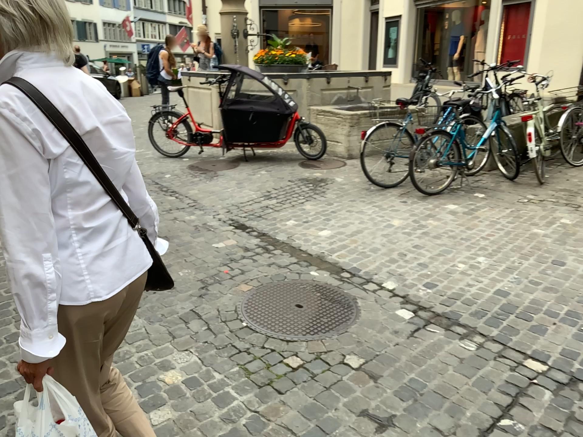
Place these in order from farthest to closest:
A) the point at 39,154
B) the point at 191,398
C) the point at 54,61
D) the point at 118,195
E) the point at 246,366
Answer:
the point at 246,366 → the point at 191,398 → the point at 118,195 → the point at 54,61 → the point at 39,154

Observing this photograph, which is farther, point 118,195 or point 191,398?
point 191,398

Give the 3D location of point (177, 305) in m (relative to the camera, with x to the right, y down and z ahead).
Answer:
(-0.65, 0.52, 2.89)

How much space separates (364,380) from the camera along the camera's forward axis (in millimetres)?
2229

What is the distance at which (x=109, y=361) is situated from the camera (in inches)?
57.0

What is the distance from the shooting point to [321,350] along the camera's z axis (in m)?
2.46

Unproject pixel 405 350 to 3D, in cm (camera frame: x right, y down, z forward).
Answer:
(61, 67, 248)

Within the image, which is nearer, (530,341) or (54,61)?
(54,61)

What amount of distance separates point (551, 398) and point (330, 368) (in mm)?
973

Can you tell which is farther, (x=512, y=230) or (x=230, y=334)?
(x=512, y=230)

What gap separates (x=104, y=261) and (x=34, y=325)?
0.66 ft

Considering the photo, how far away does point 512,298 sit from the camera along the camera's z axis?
2.99m

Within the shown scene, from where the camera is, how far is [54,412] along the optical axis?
1.14m

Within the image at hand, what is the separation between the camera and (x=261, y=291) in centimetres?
308

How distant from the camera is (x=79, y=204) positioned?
111 cm

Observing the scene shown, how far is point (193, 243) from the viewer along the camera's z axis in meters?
3.91

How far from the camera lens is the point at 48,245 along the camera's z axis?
1.03 meters

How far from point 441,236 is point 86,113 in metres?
3.33

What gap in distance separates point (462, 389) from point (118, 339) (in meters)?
1.55

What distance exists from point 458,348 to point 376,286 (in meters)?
0.77

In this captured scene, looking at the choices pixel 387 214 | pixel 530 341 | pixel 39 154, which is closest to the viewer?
pixel 39 154

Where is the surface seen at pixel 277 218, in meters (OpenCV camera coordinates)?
(-0.08, 0.00, 4.49)

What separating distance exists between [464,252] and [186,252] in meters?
2.10
